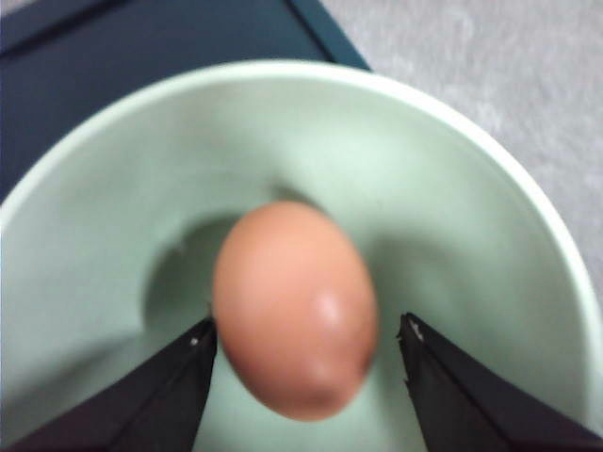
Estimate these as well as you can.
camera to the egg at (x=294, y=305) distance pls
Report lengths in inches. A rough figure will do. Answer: Roughly 4 inches
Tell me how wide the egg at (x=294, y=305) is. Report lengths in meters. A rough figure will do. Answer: Roughly 0.04 meters
